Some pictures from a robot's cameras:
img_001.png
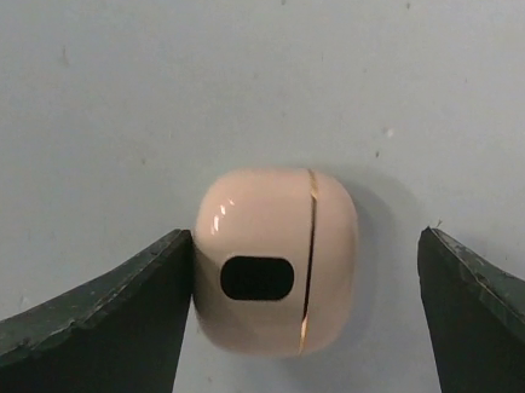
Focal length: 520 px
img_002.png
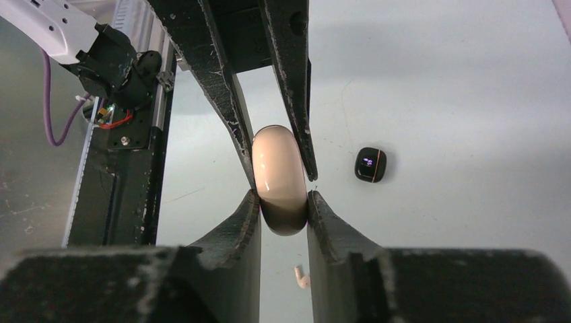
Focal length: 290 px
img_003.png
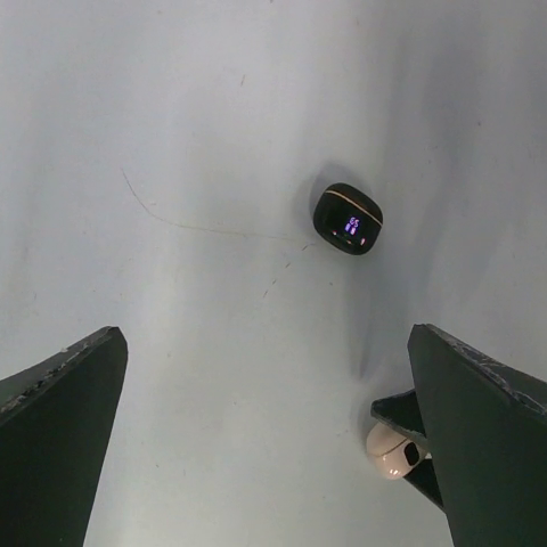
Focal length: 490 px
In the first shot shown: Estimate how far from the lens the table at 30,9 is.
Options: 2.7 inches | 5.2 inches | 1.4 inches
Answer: 5.2 inches
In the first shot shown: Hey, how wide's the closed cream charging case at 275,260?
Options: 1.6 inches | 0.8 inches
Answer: 1.6 inches
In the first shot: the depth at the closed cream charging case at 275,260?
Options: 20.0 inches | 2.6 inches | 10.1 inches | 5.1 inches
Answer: 5.1 inches
